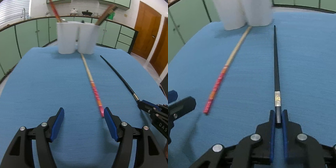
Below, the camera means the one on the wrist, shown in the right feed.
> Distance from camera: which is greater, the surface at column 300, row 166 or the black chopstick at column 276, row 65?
the black chopstick at column 276, row 65
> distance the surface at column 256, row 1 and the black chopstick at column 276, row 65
17.7 centimeters
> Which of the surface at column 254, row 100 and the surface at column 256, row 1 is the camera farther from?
the surface at column 256, row 1
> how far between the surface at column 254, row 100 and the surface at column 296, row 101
5.1 centimeters
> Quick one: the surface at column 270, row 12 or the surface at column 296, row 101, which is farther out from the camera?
the surface at column 270, row 12
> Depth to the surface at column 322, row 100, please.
12.3 centimeters
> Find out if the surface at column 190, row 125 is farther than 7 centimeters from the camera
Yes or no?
yes
